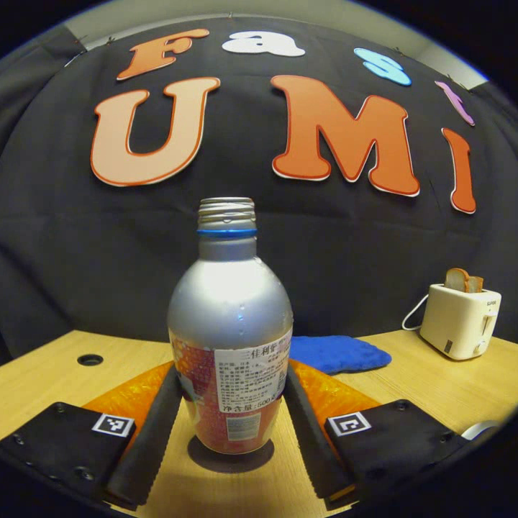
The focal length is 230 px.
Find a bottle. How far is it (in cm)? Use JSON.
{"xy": [229, 314], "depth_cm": 8.7}
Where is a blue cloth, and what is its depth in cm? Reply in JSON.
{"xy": [337, 355], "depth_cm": 35.5}
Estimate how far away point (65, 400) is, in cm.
22.4
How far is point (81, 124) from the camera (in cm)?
40.2
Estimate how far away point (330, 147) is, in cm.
40.3
